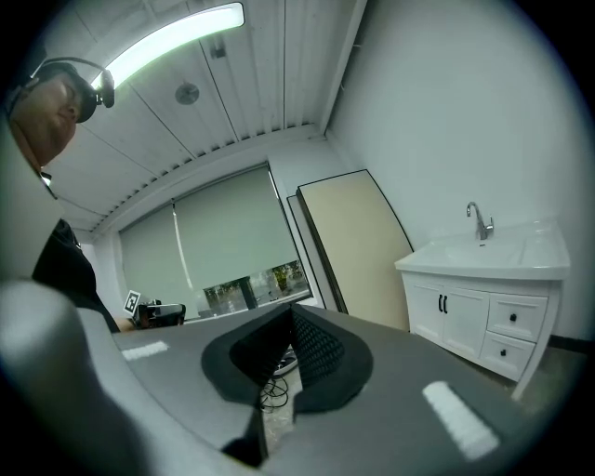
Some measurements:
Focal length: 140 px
depth of point (299, 149) -> 1.98 meters
closer to camera: point (243, 113) or point (301, 161)? -> Point (243, 113)
So how far away from us is point (226, 268) in this picture? -> 1.93 meters
